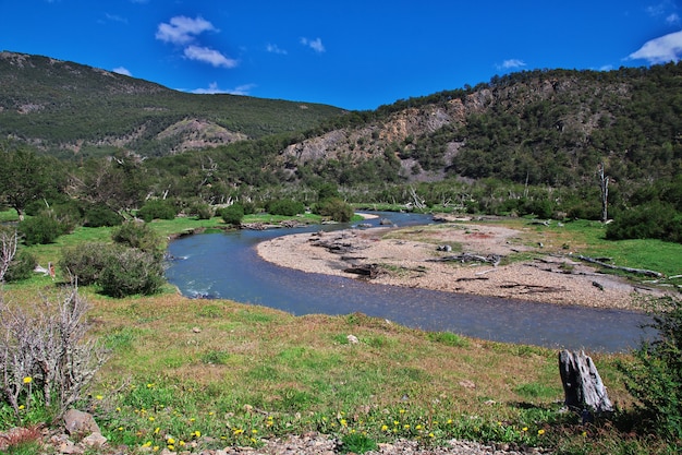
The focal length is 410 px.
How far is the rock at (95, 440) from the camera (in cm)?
607.8
